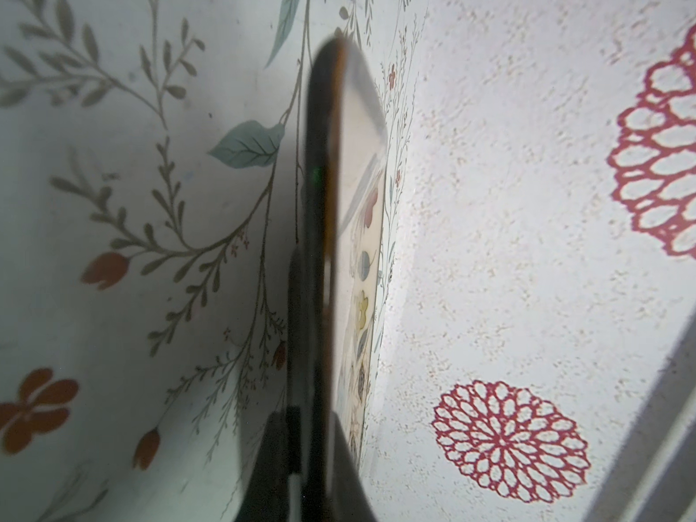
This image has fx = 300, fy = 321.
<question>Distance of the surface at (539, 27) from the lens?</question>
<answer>Approximately 30.0 centimetres</answer>
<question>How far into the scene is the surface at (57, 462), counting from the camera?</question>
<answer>Approximately 6.1 centimetres</answer>
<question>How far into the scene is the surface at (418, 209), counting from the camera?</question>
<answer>Approximately 38.4 centimetres</answer>
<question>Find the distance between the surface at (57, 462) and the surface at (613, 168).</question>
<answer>Approximately 41.7 centimetres</answer>
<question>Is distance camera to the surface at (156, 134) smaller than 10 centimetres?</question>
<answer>Yes</answer>
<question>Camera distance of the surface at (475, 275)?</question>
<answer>Approximately 38.4 centimetres</answer>
